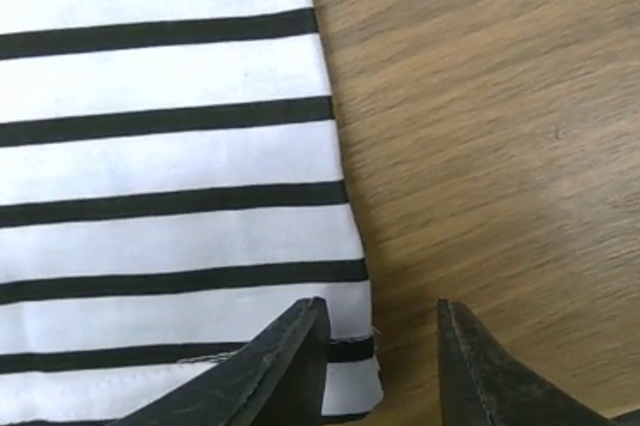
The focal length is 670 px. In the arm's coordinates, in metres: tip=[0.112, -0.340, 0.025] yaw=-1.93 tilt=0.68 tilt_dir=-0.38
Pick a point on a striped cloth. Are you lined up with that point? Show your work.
Striped cloth: pixel (100, 189)
Going straight down, the gripper lands at: (382, 297)
Gap right in the picture ≈ -0.065 m
Gap up in the picture ≈ 0.028 m
Picture right, in the arm's axes = (cos(yaw), sin(yaw)) = (cos(-1.93), sin(-1.93)) = (-0.352, -0.936)
Picture up, in the arm's axes = (-sin(yaw), cos(yaw)) = (0.936, -0.352)
Move = gap right × picture right + gap up × picture up = -0.065 × (-0.352, -0.936) + 0.028 × (0.936, -0.352) = (0.049, 0.051) m
New position = tip + move = (0.112, -0.340) + (0.049, 0.051) = (0.161, -0.289) m
Distance to move = √(0.049² + 0.051²) = 0.071 m
Lined up (within 0.02 m)? 0.071 ≥ 0.02, so no
